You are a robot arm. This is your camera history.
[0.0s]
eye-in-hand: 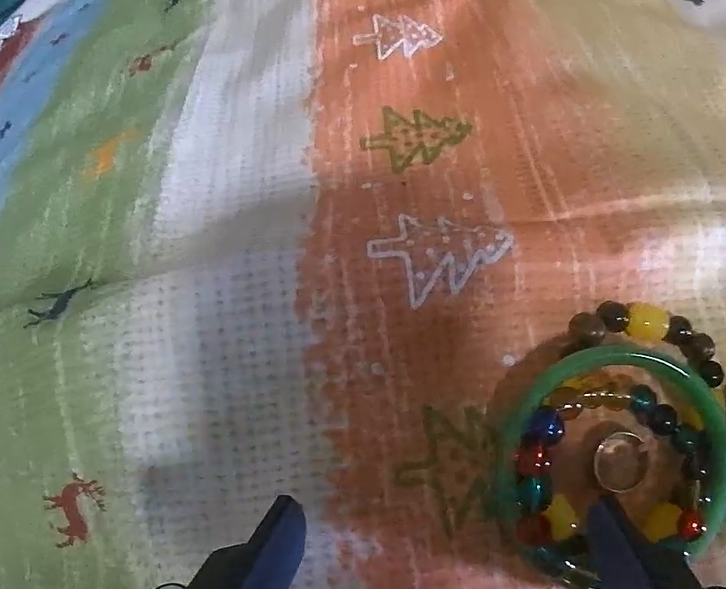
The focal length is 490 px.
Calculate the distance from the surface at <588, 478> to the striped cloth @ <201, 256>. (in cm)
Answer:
14 centimetres
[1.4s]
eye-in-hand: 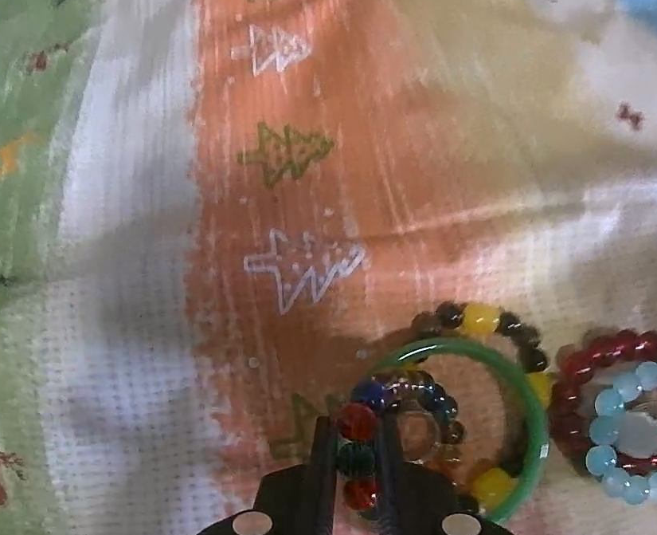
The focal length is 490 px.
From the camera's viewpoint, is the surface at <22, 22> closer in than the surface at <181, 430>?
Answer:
no
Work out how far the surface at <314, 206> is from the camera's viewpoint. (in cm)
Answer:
20 centimetres
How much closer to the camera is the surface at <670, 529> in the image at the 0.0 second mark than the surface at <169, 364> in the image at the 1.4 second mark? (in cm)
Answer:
7 centimetres
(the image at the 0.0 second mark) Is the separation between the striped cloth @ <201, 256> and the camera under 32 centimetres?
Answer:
yes
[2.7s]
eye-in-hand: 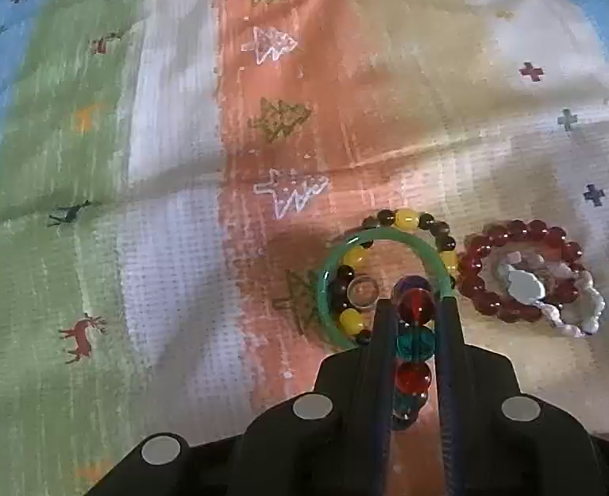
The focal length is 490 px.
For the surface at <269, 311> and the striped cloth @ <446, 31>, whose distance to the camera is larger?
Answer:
the striped cloth @ <446, 31>
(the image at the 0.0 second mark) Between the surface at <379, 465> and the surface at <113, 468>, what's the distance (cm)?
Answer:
9 centimetres
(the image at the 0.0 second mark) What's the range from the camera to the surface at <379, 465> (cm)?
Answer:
13 centimetres
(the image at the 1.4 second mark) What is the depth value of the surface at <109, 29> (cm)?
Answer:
25 centimetres
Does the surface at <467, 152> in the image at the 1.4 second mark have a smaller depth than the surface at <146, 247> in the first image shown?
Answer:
no
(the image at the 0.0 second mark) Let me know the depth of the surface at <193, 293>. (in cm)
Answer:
15 centimetres
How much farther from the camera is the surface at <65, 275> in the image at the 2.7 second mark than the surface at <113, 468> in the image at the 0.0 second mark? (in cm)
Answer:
14 centimetres
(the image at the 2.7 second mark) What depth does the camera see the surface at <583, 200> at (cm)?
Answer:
27 centimetres
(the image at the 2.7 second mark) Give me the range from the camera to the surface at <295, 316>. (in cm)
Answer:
26 centimetres
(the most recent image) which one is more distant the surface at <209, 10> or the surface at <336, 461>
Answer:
the surface at <209, 10>
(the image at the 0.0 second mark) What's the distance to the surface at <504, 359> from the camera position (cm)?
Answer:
14 centimetres
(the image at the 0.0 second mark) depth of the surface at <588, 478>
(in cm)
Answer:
12 centimetres
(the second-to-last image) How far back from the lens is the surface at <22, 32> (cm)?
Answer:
26 centimetres
